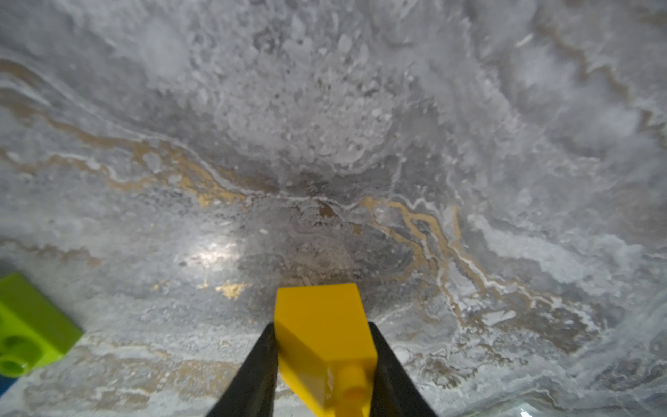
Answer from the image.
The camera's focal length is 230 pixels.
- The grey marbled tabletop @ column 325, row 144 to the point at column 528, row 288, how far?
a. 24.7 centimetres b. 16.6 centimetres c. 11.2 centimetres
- c
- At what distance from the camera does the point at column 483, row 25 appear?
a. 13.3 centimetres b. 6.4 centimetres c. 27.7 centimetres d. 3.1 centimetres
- b
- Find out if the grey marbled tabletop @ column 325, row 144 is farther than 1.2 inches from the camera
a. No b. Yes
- b
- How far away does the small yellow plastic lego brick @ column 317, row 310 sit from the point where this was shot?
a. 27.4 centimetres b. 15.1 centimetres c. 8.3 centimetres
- c
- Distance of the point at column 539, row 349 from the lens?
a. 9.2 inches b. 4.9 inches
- b
